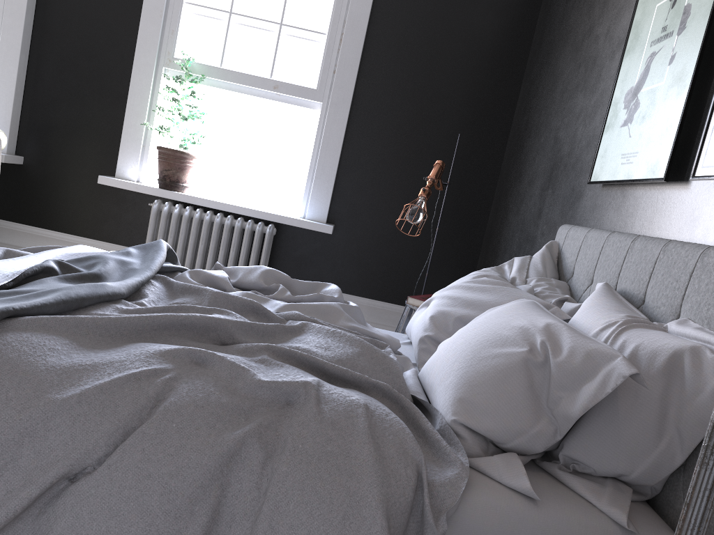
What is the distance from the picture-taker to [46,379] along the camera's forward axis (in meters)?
1.49

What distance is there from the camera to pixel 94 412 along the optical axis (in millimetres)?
1450

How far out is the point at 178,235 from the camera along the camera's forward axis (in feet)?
17.4

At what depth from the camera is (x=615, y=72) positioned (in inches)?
127

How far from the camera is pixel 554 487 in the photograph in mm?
1629

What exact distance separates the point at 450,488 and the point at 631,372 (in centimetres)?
52

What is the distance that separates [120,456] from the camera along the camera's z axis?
140 centimetres

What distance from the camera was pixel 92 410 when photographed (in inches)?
57.2

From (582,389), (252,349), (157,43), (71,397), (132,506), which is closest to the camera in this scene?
(132,506)

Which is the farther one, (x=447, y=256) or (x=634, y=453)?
(x=447, y=256)

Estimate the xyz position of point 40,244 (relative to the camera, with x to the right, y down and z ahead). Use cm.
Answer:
(-280, -31, 548)

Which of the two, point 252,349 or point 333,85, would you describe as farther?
point 333,85

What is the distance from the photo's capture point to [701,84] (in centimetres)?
233

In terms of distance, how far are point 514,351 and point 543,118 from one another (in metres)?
3.11

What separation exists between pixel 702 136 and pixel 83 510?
7.21 ft

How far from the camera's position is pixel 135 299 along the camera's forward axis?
7.55ft

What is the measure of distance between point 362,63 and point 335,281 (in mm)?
1898

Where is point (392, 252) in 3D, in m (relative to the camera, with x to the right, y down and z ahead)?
(0.32, -0.24, 5.51)

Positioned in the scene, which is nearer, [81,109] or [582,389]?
[582,389]

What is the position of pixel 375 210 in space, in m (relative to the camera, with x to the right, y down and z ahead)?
(0.16, -0.62, 5.45)

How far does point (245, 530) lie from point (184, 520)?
136 millimetres

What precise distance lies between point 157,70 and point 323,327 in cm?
391

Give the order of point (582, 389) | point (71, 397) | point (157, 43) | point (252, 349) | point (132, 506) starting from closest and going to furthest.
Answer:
point (132, 506)
point (71, 397)
point (582, 389)
point (252, 349)
point (157, 43)
